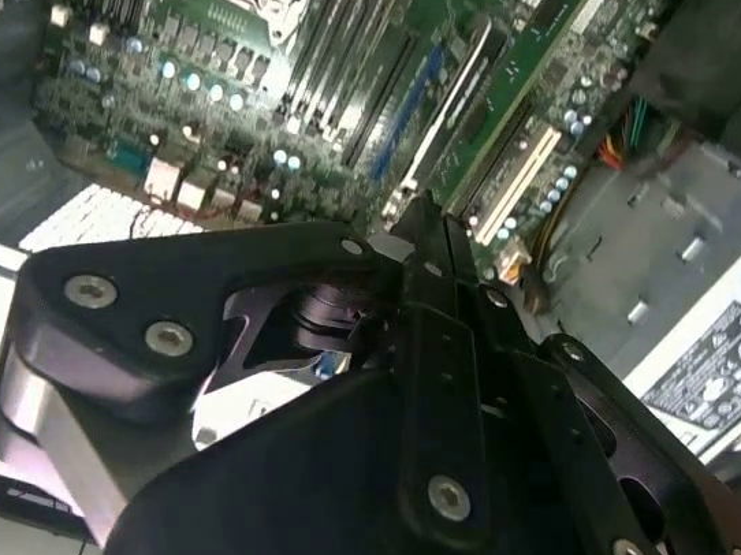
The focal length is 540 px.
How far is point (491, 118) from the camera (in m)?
0.182
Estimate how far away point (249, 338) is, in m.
0.098
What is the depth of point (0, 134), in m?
0.262
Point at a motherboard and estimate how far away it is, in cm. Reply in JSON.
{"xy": [235, 81], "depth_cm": 32.0}
